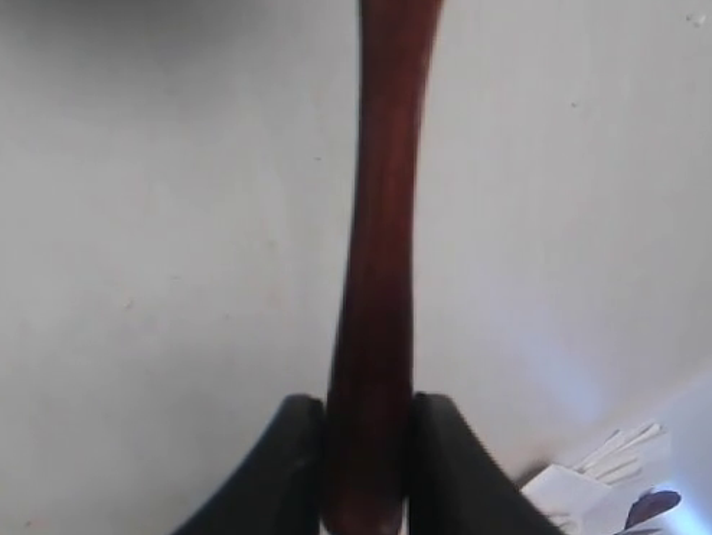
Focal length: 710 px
> Please tell me the depth of the spoon @ 382,230 as seen from the camera. In m, please. Just the number.
0.100
> Determine whether the point at 626,509 is positioned farther from the camera than the point at 190,388. (yes/no)
Yes.
> Guess how far the point at 242,167 is from the lens. In m, please. Just the number.
0.229
> How far is the spoon @ 382,230 located from the point at 12,398, in m? Just the number.
0.198
> What's the distance from my viewpoint to the point at 288,186, in m? Just the number.
0.242
> What's the as-the-crow-flies distance from the point at 288,186 to the point at 190,388, in m? Just the number.
0.097
> Is the point at 617,384 in front of the point at 12,398, as seen from the camera? (yes/no)
No.
